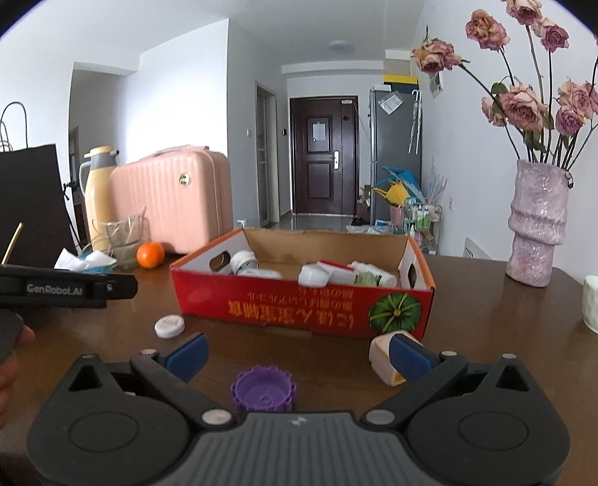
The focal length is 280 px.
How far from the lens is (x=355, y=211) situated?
4668 millimetres

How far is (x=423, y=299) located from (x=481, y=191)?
121.2cm

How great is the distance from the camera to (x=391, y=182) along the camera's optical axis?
2.555m

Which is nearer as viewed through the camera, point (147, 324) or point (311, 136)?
point (147, 324)

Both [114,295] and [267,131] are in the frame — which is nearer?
[114,295]

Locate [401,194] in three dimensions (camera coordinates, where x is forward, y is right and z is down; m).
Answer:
(2.414, 0.946, -0.706)

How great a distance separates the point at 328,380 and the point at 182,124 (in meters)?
3.180

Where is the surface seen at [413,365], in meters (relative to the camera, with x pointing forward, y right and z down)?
(0.103, 0.047, 0.039)

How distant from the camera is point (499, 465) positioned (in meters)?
0.033

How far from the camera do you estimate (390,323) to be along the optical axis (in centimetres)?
29.0

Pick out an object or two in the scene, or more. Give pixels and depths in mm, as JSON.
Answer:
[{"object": "purple cap", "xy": [264, 391], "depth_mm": 218}]

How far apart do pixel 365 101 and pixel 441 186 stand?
2.975 m

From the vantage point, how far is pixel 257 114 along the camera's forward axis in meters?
3.303

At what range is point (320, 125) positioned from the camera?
14.035 ft

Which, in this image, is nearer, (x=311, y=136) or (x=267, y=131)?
(x=267, y=131)

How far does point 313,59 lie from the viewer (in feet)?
11.334

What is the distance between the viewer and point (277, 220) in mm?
4210

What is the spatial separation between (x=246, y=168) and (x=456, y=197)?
2415 millimetres
